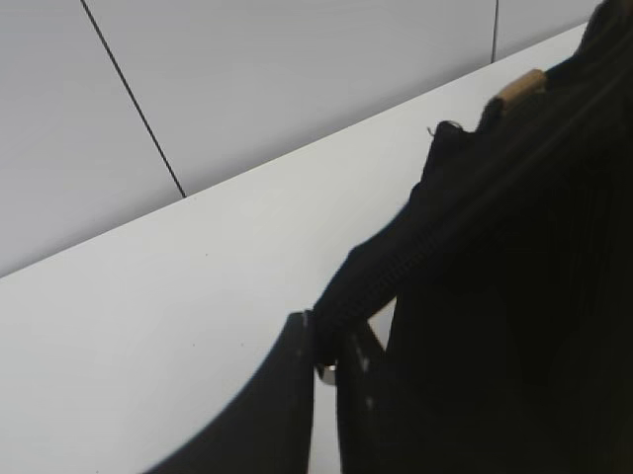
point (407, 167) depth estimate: 41.3 cm
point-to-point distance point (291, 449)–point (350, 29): 40.6 cm
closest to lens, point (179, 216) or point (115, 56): point (115, 56)
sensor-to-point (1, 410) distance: 31.1 cm
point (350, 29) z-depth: 42.1 cm
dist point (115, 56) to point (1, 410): 24.7 cm
